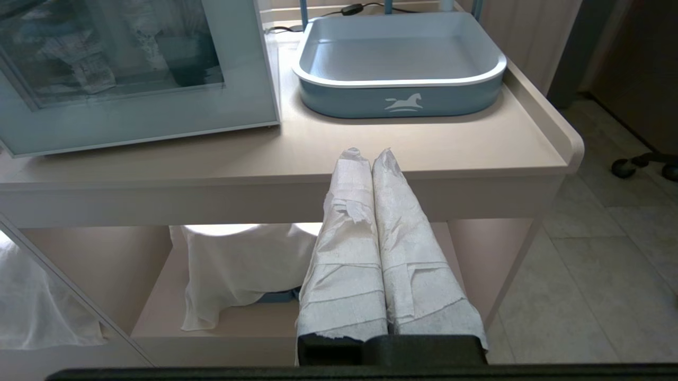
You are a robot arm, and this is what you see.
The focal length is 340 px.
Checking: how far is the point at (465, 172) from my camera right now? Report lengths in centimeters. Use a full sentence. Looking through the camera, the point at (465, 172) is about 43.5 cm away.
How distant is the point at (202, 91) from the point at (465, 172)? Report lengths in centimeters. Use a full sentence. A straight line from the point at (465, 172) to the point at (202, 91) would be 36.2 cm long.
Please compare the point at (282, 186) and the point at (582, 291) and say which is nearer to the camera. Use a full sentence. The point at (282, 186) and the point at (582, 291) differ in depth, and the closer of them is the point at (282, 186).
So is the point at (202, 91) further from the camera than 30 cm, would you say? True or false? true
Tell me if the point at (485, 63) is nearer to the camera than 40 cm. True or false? false
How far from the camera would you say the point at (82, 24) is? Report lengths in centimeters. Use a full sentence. The camera sees the point at (82, 24) at a depth of 39.2 cm.
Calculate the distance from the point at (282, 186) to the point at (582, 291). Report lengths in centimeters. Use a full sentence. Taking depth into account, the point at (282, 186) and the point at (582, 291) are 131.0 cm apart.
